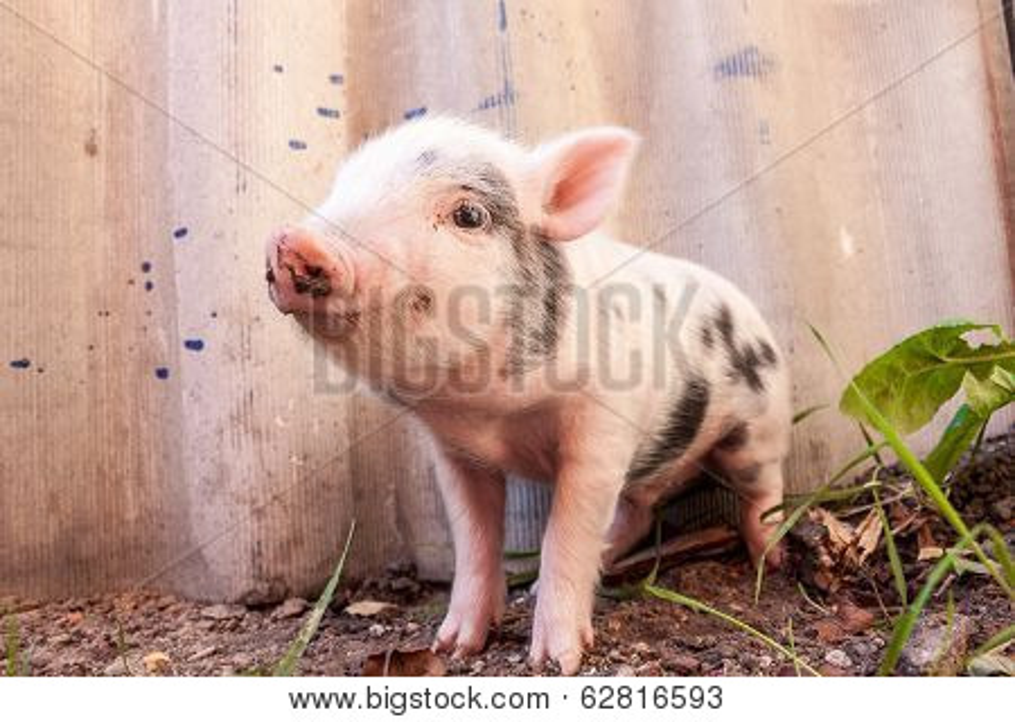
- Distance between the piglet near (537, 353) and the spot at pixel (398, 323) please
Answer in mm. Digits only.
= 80
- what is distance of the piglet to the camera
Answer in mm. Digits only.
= 649
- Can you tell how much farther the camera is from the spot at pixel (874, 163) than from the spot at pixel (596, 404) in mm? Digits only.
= 206
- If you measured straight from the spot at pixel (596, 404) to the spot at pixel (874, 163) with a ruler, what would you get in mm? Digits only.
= 314
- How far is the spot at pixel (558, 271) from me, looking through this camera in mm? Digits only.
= 663
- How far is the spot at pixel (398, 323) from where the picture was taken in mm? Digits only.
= 597
